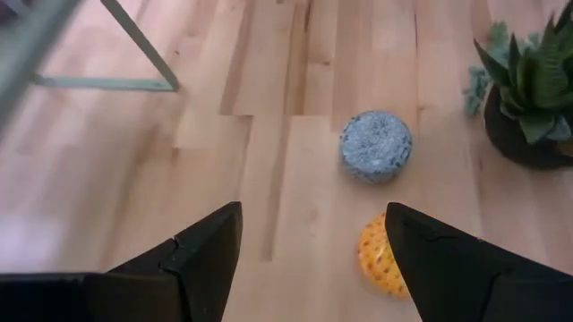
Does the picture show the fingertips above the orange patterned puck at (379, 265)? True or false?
True.
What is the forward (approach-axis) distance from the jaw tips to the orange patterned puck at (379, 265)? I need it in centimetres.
Still 8.4 centimetres.
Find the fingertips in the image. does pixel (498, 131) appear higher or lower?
In the image, pixel (498, 131) appears higher than the fingertips.
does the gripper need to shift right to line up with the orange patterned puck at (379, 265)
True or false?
True
